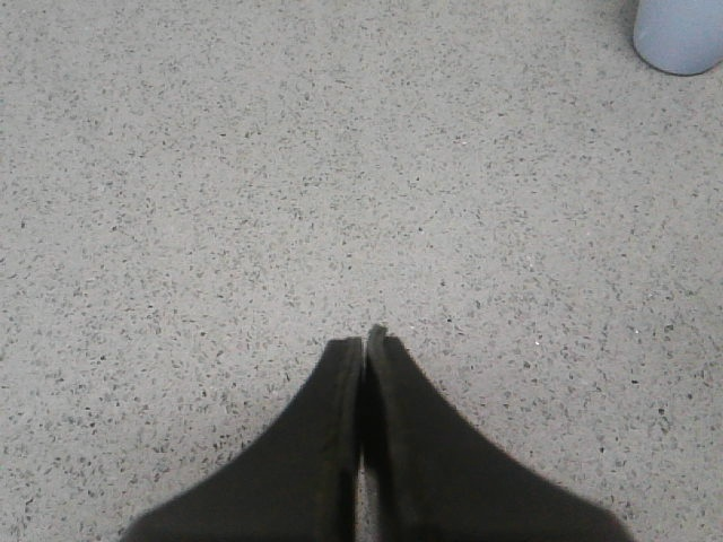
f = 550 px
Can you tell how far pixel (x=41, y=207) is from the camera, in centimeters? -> Around 30 cm
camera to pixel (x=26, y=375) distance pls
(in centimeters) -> Around 26 cm
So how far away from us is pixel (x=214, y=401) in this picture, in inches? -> Around 10 in
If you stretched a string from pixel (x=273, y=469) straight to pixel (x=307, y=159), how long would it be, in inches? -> Around 10 in
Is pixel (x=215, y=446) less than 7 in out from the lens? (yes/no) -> No
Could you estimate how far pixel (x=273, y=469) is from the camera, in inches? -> Around 3 in
